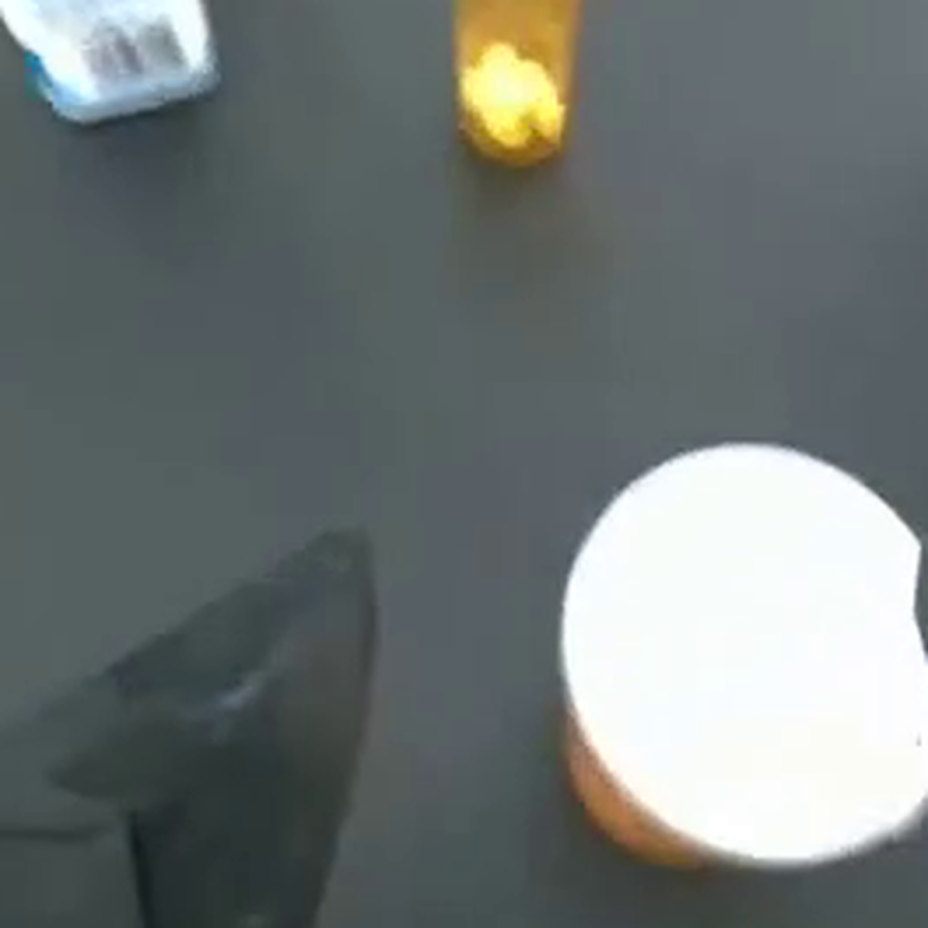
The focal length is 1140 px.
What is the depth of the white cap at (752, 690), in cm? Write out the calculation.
True size: about 4.6 cm
Edges: (718, 450), (777, 863)
Size in the image = sqrt((777 - 718)^2 + (863 - 450)^2) = 417 px
Depth = focal length * true size / size in the image = 1140 * 4.6 / 417 = 12.6 cm
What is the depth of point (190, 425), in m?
0.209
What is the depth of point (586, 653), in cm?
12.6
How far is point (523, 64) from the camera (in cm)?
21.8
